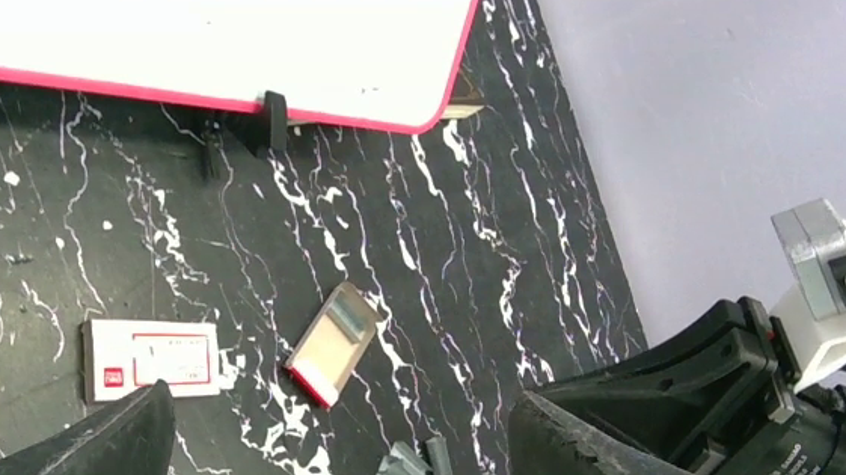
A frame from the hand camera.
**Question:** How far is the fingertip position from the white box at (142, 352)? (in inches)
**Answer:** 7.9

